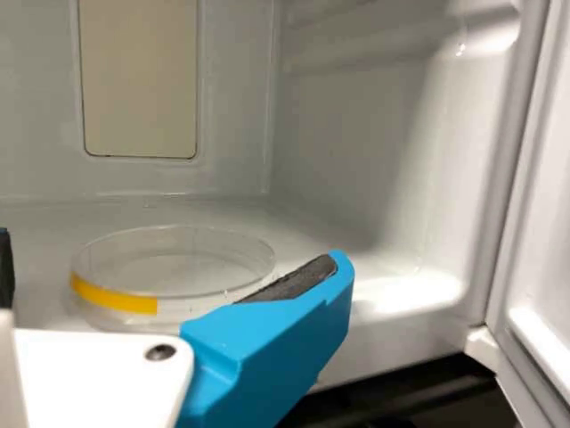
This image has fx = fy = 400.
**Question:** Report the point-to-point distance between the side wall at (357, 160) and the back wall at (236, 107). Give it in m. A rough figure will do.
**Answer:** About 0.17m.

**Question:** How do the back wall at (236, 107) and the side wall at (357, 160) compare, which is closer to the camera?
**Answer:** The side wall.

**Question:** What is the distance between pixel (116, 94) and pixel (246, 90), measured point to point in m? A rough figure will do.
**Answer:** About 0.13m.

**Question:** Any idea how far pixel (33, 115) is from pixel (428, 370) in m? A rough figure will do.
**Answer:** About 0.37m.

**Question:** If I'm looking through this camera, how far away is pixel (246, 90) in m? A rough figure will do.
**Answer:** About 0.43m.

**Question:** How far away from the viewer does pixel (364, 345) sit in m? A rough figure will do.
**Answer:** About 0.21m.

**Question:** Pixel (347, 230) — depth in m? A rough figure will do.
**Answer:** About 0.34m.

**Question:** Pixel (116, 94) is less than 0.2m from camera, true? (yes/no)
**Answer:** No.

